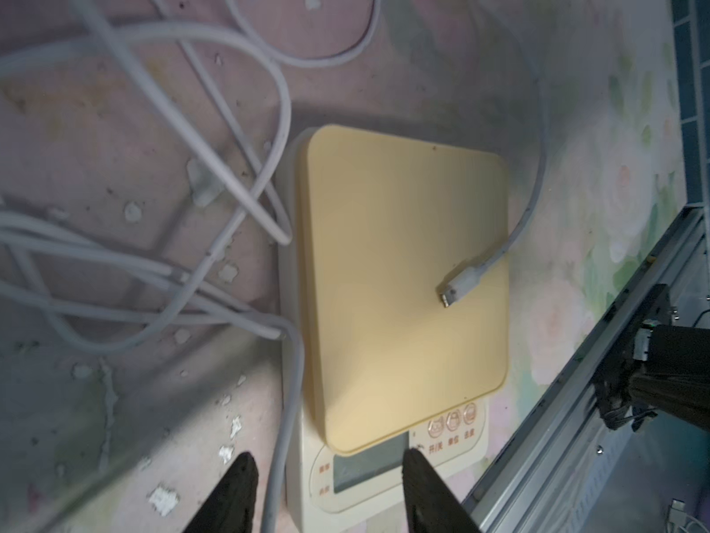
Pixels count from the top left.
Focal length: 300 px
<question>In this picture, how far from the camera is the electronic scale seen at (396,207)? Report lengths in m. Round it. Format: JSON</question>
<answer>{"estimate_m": 0.13}</answer>
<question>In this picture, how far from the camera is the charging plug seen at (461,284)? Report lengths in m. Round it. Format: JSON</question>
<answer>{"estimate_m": 0.15}</answer>
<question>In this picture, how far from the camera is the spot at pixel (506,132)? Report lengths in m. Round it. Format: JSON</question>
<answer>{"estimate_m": 0.23}</answer>
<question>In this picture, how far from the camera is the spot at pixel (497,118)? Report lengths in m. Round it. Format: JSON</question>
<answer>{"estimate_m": 0.23}</answer>
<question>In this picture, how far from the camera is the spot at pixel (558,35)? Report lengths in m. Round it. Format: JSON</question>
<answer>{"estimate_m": 0.27}</answer>
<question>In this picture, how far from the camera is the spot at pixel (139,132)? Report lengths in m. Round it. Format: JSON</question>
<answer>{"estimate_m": 0.11}</answer>
